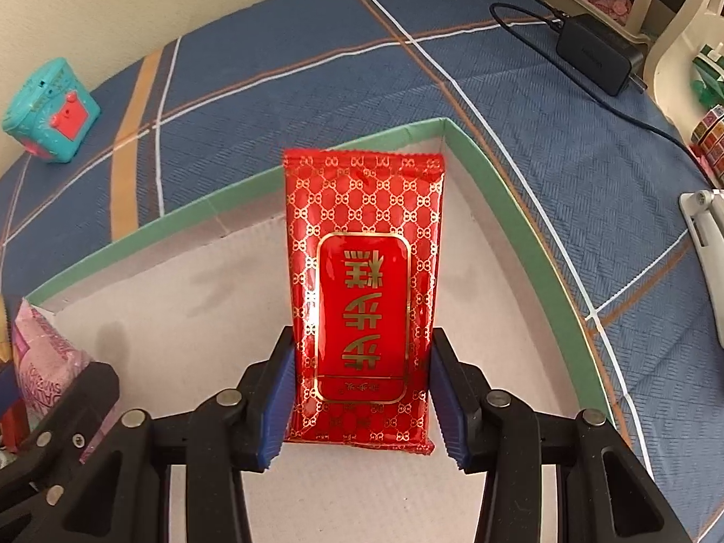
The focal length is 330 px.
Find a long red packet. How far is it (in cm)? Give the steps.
Pixel: (363, 214)
Edges: (291, 298), (433, 304)
Size in pixels = √((433 − 291)² + (304 − 298)²) = 142 px
Real size ≈ 4.5 cm
Distance = focal length × real size / size in pixels = 330 × 4.5 / 142 = 10.5 cm
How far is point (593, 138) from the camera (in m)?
0.170
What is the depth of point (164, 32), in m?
0.276
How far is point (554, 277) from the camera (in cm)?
11.2
